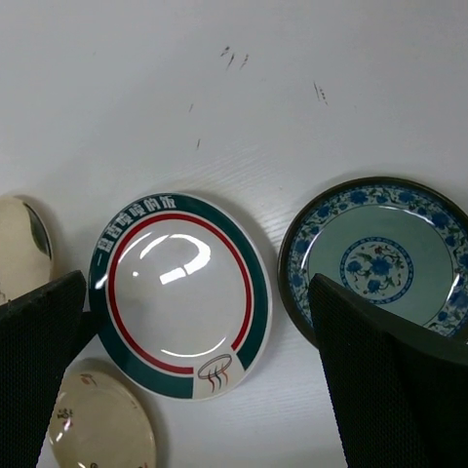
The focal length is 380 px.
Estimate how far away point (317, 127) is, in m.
0.318
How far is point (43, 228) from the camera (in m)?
0.437
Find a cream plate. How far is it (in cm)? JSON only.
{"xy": [10, 253], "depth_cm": 48.1}
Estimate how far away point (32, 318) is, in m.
0.107
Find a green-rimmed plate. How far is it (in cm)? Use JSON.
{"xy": [180, 296], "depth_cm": 38.0}
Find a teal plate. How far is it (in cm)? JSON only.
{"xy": [393, 241], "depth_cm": 29.3}
